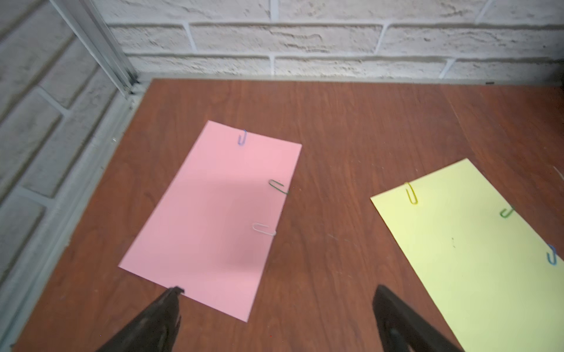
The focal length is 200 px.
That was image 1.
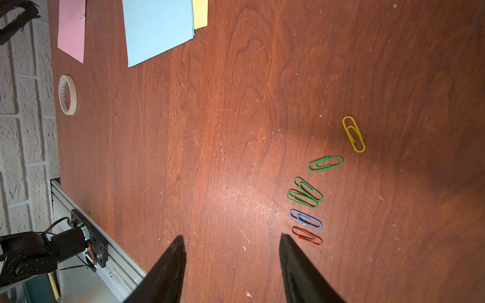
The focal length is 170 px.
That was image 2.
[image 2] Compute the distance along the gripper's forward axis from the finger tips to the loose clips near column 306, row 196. 2.5 inches.
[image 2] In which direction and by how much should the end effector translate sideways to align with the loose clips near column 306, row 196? 2.6 inches right.
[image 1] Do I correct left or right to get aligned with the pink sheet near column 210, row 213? Left.
